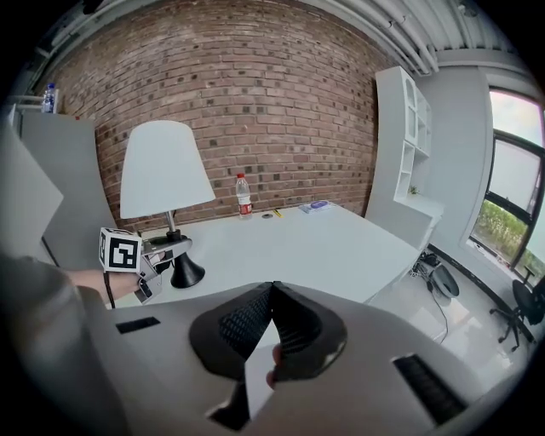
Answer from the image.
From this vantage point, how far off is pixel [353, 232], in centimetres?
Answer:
~50.4 cm
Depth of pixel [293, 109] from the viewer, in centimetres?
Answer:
~66.2 cm
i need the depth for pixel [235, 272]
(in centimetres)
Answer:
~35.5 cm
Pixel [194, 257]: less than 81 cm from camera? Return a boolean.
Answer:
true
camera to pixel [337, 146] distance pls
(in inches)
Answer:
~33.2 in
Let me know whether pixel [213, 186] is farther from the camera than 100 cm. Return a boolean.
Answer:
false
